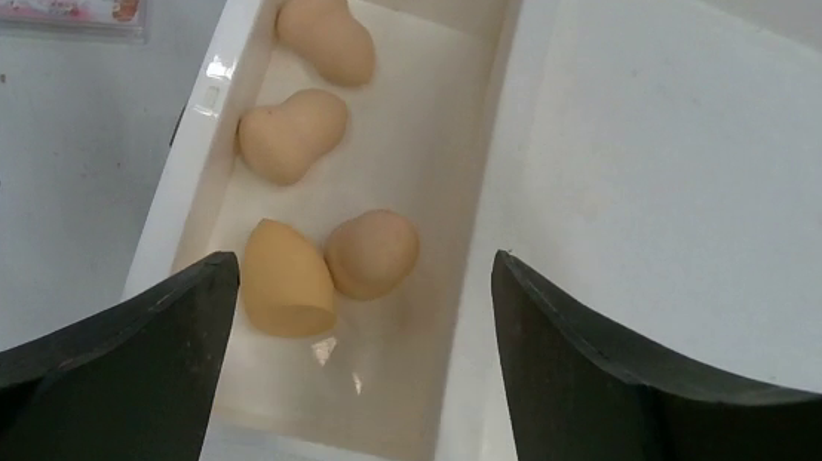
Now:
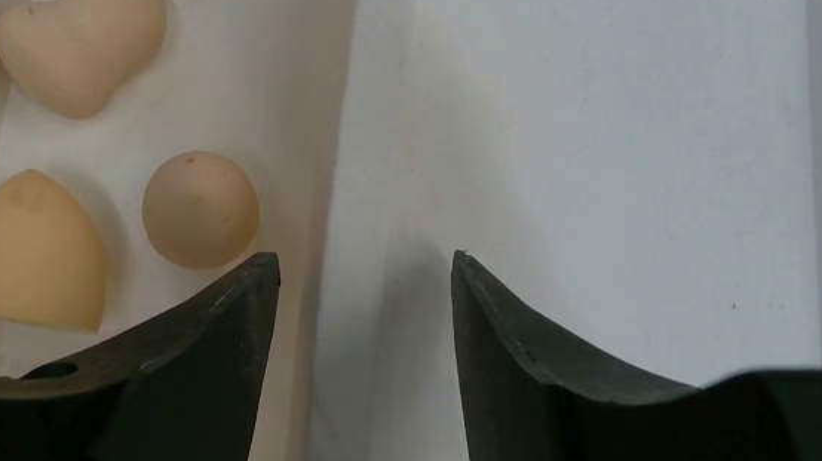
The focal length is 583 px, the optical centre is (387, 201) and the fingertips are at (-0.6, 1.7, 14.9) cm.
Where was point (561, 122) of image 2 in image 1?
[633, 219]
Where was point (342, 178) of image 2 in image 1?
[476, 239]
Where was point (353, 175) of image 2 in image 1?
[484, 240]
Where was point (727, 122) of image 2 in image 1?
[773, 232]
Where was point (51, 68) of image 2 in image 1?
[280, 152]
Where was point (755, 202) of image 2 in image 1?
[796, 298]
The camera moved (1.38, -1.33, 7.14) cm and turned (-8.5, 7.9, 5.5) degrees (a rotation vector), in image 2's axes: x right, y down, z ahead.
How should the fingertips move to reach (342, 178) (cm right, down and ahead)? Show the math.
Match in image 1: (476, 239)
Lens distortion: small
Without the rotation = (476, 239) rotated by (8.5, -7.9, -5.5) degrees = (394, 148)
Shift in x = 394 - 342 = 52 px
Pixels from centre = 394 - 387 = 7 px
Depth = (focal length × move right - pixels from centre × move ahead) / shift = (583 × 1.38 - 7 × 7.14) / 52 = (804.54 - 49.98) / 52 = 754.56 / 52 = 14.5 cm
Right of the camera = (x - centre x) × depth / focal length = (342 - 387) × 14.5 / 583 = -1.1 cm
Down from the camera = (y - centre y) × depth / focal length = (178 - 201) × 14.5 / 583 = -0.6 cm
Offset = (right, down, depth) - fingertips = (-1.1, -0.6, 14.5) - (-0.6, 1.7, 14.9) = (-0.5, -2.3, -0.4) cm
Would the fingertips close on that exact spot? maybe
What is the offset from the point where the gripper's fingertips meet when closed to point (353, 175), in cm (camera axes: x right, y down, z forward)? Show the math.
Match in image 1: (484, 240)
Lens distortion: small
Without the rotation = (484, 240) rotated by (8.5, -7.9, -5.5) degrees = (402, 148)
Shift in x = 402 - 353 = 49 px
Pixels from centre = 402 - 387 = 15 px
Depth = (focal length × move right - pixels from centre × move ahead) / shift = (583 × 1.38 - 15 × 7.14) / 49 = (804.54 - 107.1) / 49 = 697.44 / 49 = 14.2 cm
Right of the camera = (x - centre x) × depth / focal length = (353 - 387) × 14.2 / 583 = -0.8 cm
Down from the camera = (y - centre y) × depth / focal length = (175 - 201) × 14.2 / 583 = -0.6 cm
Offset = (right, down, depth) - fingertips = (-0.8, -0.6, 14.2) - (-0.6, 1.7, 14.9) = (-0.2, -2.3, -0.7) cm
Would the fingertips close on that exact spot? no
